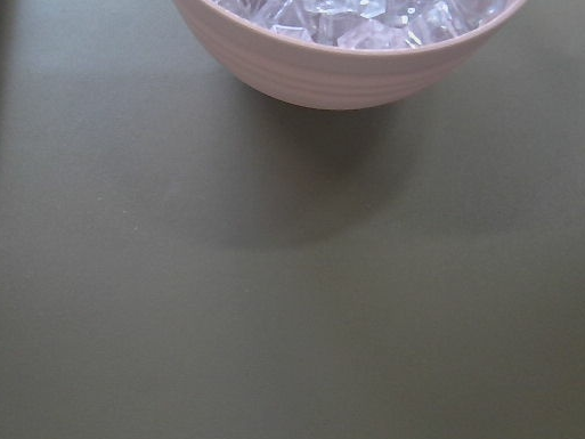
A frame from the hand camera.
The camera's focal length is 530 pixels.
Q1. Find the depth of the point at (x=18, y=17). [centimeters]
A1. Roughly 31.0 cm.

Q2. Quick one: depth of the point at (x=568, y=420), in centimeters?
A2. It's 25.9 cm away.

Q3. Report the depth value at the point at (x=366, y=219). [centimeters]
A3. I'd say 28.8 cm.

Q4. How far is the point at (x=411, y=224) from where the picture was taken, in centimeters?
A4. Close to 29.0 cm.

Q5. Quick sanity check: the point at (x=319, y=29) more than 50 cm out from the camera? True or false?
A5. False

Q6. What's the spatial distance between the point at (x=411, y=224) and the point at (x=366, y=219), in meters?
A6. roughly 0.025 m

